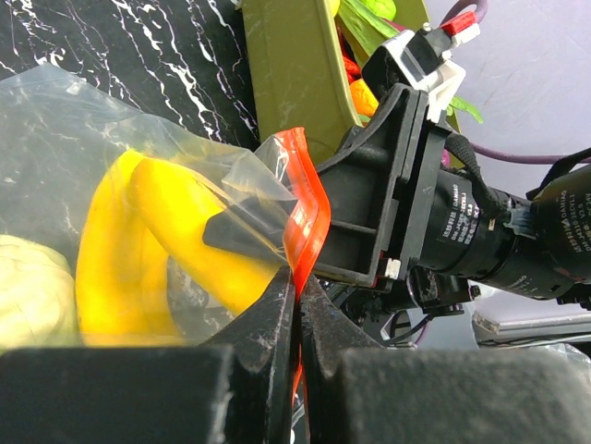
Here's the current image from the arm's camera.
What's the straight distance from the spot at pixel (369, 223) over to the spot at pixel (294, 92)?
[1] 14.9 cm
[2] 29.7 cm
2
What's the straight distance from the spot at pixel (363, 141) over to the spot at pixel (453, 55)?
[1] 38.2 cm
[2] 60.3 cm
2
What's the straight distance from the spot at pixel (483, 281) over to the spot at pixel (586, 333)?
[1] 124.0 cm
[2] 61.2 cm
2
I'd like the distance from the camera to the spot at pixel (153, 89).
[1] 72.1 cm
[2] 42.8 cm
2
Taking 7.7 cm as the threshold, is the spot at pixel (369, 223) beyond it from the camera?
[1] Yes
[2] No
1
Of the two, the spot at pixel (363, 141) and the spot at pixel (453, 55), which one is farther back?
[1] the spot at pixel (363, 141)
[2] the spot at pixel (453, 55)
2
